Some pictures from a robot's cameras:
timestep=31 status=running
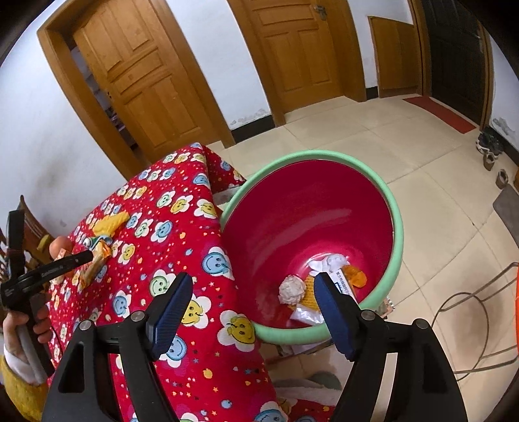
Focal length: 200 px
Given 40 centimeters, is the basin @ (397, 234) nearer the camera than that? yes
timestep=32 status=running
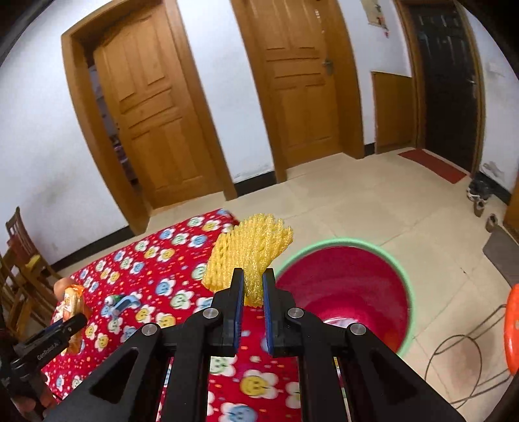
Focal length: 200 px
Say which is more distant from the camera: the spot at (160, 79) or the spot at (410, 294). the spot at (160, 79)
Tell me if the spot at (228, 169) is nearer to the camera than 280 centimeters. yes
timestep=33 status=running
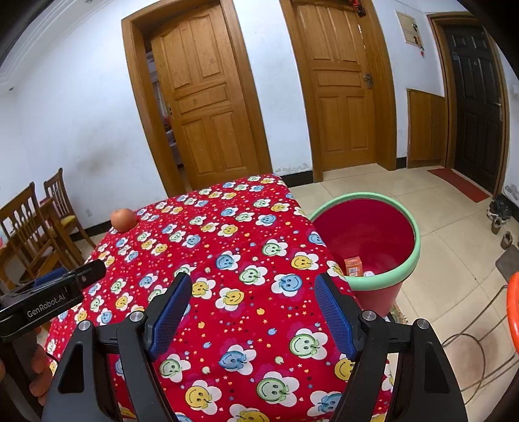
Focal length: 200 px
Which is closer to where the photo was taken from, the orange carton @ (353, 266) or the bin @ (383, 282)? the bin
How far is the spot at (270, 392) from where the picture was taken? ~13.4 centimeters
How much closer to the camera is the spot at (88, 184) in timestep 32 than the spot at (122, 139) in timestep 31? 18.2 centimeters
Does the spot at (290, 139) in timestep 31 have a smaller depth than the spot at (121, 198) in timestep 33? yes
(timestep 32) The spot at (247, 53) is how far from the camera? ~102.6 centimeters
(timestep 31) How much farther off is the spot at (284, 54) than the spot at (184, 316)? ~105.2 centimeters
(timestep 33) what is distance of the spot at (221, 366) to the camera ~16.3 centimeters
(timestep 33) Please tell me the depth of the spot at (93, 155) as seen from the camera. ~138.1 centimeters
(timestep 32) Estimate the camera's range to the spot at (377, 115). ~149.5 centimeters
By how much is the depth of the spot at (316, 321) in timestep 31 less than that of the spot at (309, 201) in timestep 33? 116.7 centimeters
